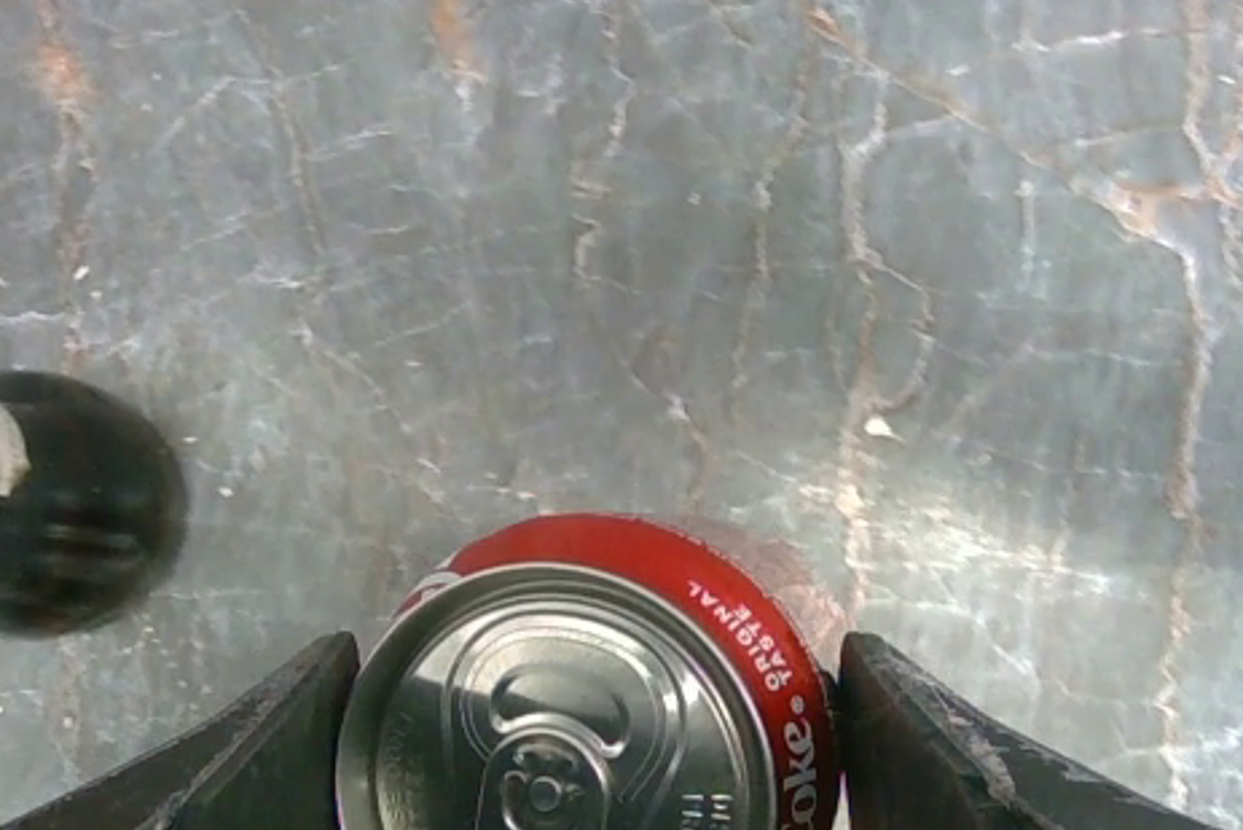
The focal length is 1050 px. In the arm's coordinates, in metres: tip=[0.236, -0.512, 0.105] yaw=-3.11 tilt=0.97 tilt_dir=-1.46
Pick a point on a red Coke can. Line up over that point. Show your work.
Red Coke can: pixel (597, 793)
Going straight down, the gripper lands at: (601, 657)
Offset right in the image ≈ 0.004 m
Offset up in the image ≈ -0.013 m
Image right, in the arm's axes = (cos(yaw), sin(yaw)) = (cos(-3.11), sin(-3.11)) = (-1.000, -0.032)
Image up, in the arm's axes = (-sin(yaw), cos(yaw)) = (0.032, -1.000)
Move = offset right × image right + offset up × image up = 0.004 × (-1.000, -0.032) + (-0.013) × (0.032, -1.000) = (-0.004, 0.013) m
Target = tip + move = (0.236, -0.512) + (-0.004, 0.013) = (0.232, -0.499) m
Length of the move = √((-0.004)² + 0.013²) = 0.014 m
Already lined up (within 0.02 m)? 0.014 < 0.02, so yes
